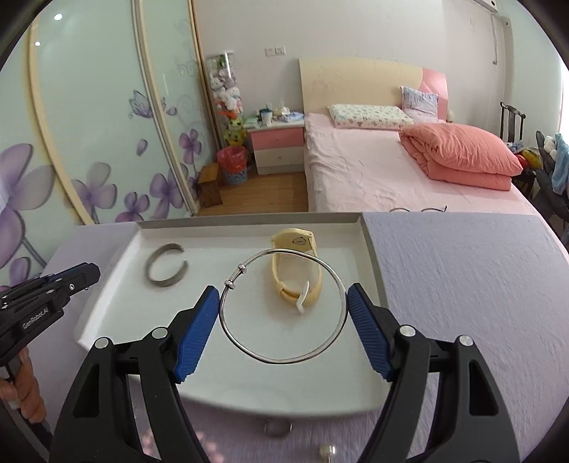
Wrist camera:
What's the distance from my viewpoint to the shallow white tray seen at (x=369, y=253)?
approximately 8.3 inches

From the camera, how far is the grey open cuff seen at (x=165, y=267)?
approximately 10.1 inches

The surface at (x=306, y=89) vs the tabletop seen at (x=462, y=285), which is nearer the lens?
the tabletop seen at (x=462, y=285)

Estimate the distance between the camera and the cream wristwatch seen at (x=297, y=271).
approximately 8.3 inches

Is it the case that the surface at (x=239, y=220) lies farther from the camera than the surface at (x=225, y=138)? Reply YES or NO.
NO

Compute the norm of the vector from the shallow white tray seen at (x=369, y=253) to the surface at (x=324, y=381).
approximately 5.2 inches

Which is farther away in this picture, the surface at (x=99, y=242) or the surface at (x=363, y=123)?
the surface at (x=363, y=123)

